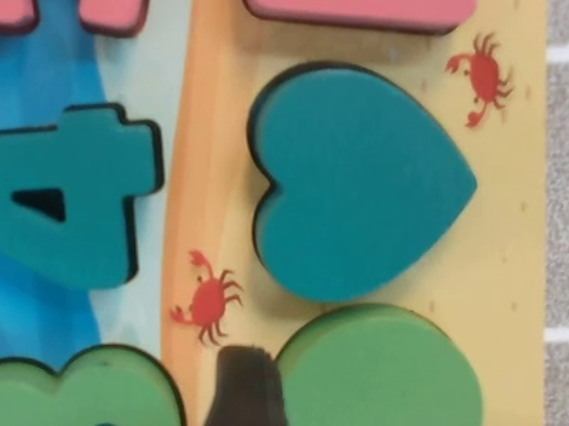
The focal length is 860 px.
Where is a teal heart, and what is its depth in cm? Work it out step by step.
Position in the image: (354, 185)
Edge pixels: (256, 99), (416, 260)
Span in pixels = sqrt((416 - 256)^2 + (260 - 99)^2) = 227 px
Real span: about 3.6 cm
Distance = focal length * real span / span in pixels = 860 * 3.6 / 227 = 13.6 cm
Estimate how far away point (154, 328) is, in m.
0.145
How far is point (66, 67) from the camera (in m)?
0.138
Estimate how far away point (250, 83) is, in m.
0.138
